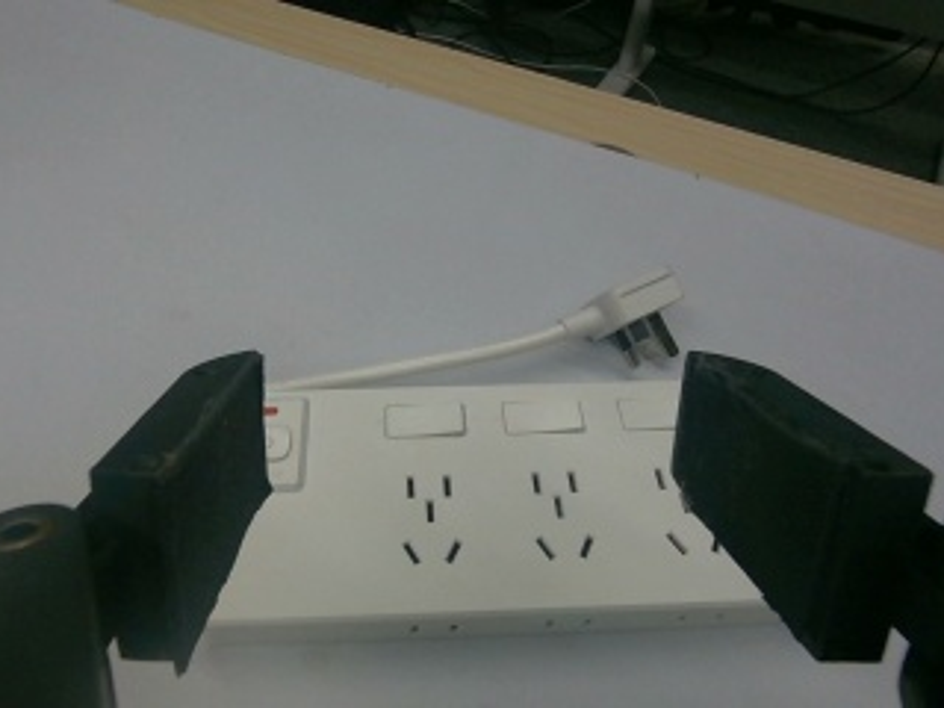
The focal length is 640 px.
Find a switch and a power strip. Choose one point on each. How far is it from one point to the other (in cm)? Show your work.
Switch: pixel (550, 417), depth: about 23.8 cm
Power strip: pixel (470, 514), depth: about 21.7 cm
Difference across the image: about 4.4 cm
Depth difference = 23.8 - 21.7 = 2.1 cm
Total distance = sqrt(difference across the image^2 + depth difference^2) = sqrt(4.4^2 + 2.1^2) = 4.9 cm
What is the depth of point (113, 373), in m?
0.28
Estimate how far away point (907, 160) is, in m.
1.35
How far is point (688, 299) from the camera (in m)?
0.31
